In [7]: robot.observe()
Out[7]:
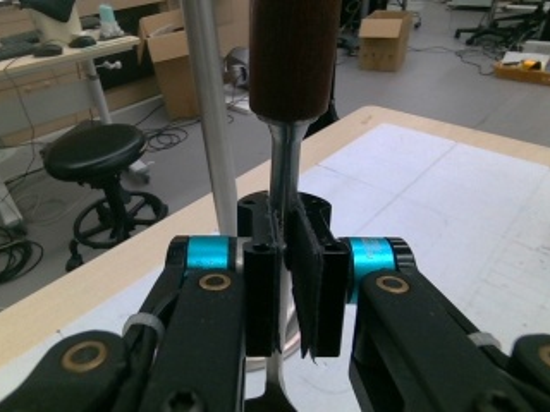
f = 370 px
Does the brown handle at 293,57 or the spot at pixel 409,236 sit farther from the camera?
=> The spot at pixel 409,236
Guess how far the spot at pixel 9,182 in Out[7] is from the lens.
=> About 71in
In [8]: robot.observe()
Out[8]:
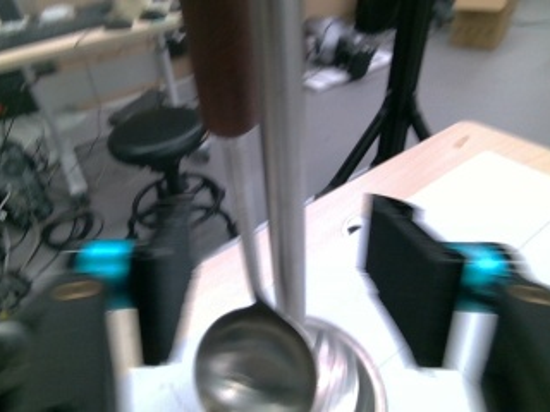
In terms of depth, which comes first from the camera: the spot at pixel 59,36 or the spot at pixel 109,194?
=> The spot at pixel 59,36
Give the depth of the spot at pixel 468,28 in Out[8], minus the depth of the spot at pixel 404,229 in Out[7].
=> 87in
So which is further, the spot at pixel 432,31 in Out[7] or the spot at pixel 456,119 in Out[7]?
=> The spot at pixel 432,31 in Out[7]
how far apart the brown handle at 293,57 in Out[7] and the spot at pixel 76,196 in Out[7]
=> About 74in
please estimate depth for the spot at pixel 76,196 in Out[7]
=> About 67in
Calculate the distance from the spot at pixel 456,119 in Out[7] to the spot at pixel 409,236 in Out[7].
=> About 82in
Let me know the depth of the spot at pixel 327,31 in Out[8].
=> About 93in
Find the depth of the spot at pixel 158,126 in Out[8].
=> About 44in
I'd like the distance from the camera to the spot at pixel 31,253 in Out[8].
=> About 53in
